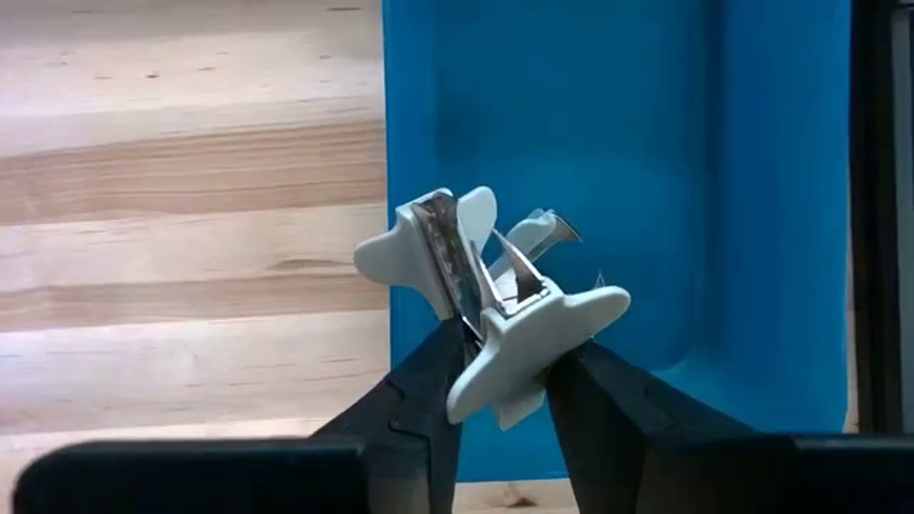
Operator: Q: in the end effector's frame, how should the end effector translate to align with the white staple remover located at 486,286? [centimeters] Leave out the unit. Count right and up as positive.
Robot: (-0.6, 1.6)
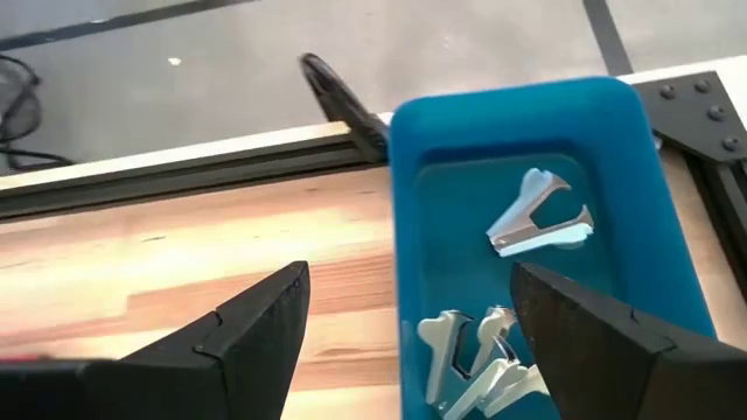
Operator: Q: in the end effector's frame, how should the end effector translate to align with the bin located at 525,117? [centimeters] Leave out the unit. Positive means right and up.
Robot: (7.2, 3.1)
